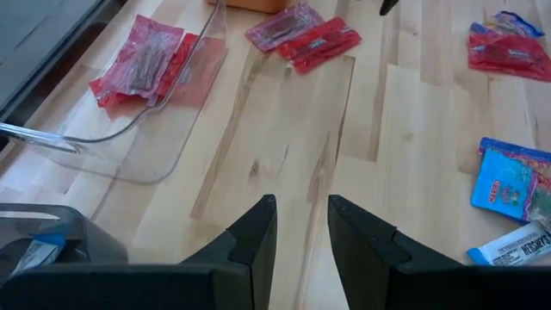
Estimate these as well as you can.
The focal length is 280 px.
**For this photo, is the spot at x=102, y=20 or the spot at x=435, y=152 closer to the camera?**
the spot at x=435, y=152

**Say which is more distant from the camera: the spot at x=74, y=149 or the spot at x=27, y=28.**
the spot at x=27, y=28

**How far is the spot at x=316, y=133 from where the picture was taken?**
323 millimeters

**Quick check: how far is the spot at x=74, y=149 from the spot at x=102, y=20?**
263 millimeters

**What's the camera depth reading for the spot at x=417, y=140?**
321 millimeters

**What depth would a depth sensor at the camera report for the spot at x=275, y=116?**
333 millimeters

